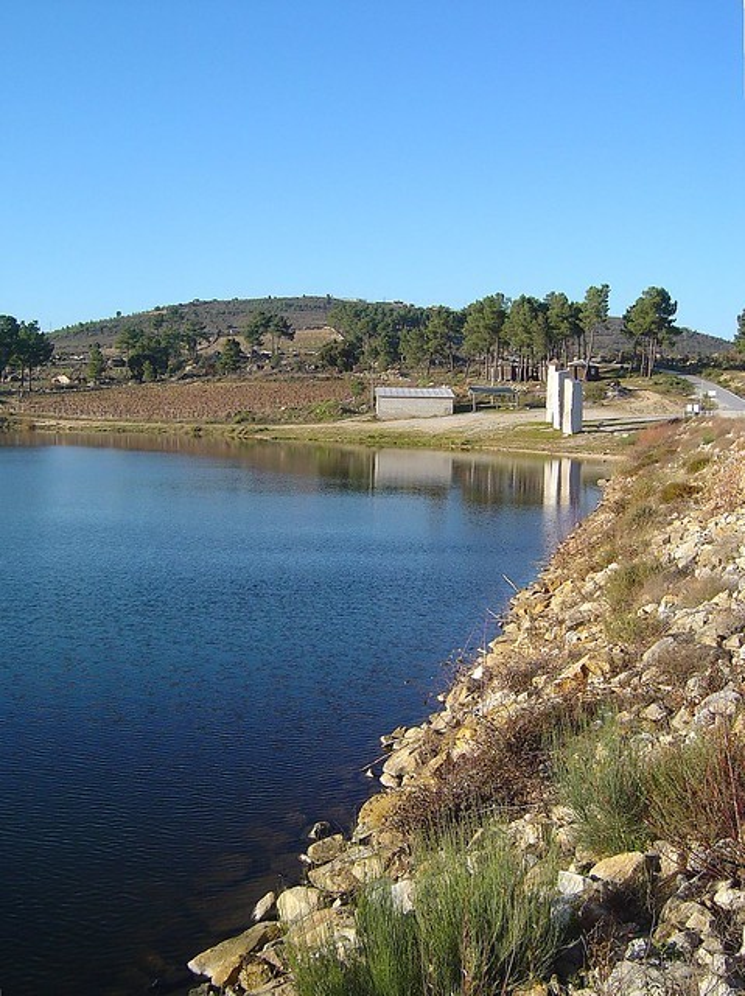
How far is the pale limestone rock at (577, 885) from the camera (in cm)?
675.4
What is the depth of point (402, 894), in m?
7.047
